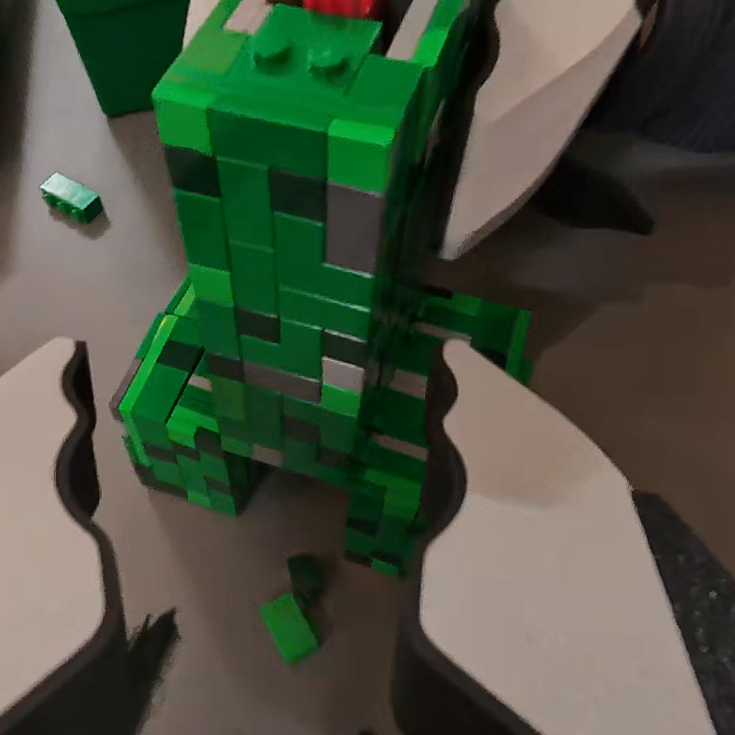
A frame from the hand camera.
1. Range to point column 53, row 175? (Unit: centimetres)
roughly 27.1 centimetres
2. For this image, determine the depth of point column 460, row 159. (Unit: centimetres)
roughly 12.2 centimetres
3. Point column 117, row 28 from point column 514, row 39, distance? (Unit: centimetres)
roughly 20.0 centimetres
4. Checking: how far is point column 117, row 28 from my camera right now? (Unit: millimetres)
roughly 268 millimetres
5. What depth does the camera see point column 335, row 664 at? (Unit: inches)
roughly 7.4 inches
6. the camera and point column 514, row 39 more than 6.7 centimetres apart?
yes
